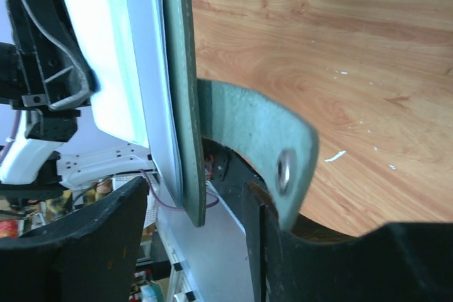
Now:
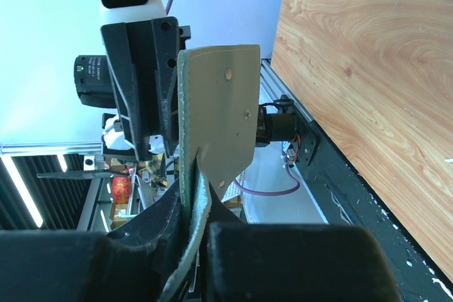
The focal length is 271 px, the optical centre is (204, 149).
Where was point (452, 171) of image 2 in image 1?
[330, 167]
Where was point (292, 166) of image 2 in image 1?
[207, 184]
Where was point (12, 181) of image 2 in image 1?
out of view
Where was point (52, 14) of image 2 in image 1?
out of view
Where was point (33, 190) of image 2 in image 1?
out of view
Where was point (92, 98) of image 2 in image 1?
moved
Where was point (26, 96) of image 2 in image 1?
out of view
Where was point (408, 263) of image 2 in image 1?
hidden
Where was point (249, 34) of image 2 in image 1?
hidden
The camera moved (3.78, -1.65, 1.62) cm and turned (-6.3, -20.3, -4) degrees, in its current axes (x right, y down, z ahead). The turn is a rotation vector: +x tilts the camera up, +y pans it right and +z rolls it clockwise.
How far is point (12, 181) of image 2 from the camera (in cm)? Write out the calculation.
Same point in image 1: out of view, so can't triangulate
Depth by eye ~ 306.2 cm
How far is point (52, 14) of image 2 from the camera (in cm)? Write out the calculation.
Same point in image 1: out of view, so can't triangulate
Depth by eye ~ 68.0 cm
